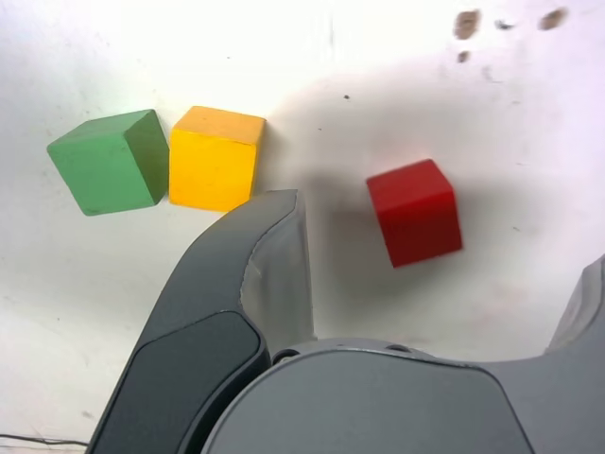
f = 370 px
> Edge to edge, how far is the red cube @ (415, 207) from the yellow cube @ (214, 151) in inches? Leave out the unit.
2.5
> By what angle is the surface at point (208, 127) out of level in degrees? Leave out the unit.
90
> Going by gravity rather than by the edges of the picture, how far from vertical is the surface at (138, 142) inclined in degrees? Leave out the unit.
1
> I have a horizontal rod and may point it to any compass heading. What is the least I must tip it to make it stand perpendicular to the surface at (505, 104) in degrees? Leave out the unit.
90
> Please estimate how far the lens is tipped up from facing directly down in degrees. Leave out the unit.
33
